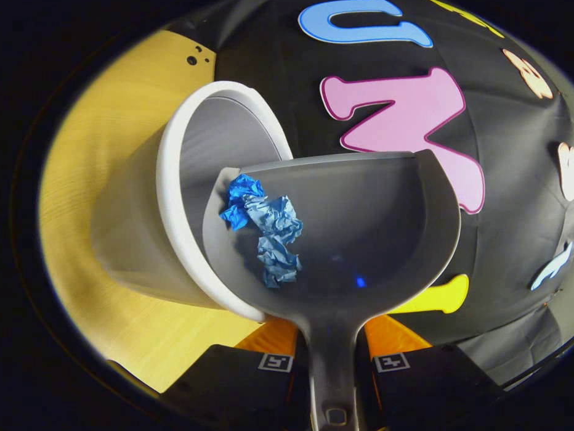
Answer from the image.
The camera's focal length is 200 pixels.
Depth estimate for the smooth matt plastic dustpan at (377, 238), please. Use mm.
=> 140 millimeters
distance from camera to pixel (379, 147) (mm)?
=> 325 millimeters
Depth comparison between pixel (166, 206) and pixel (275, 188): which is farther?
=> Pixel (275, 188)
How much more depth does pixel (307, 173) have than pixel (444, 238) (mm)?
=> 73 millimeters
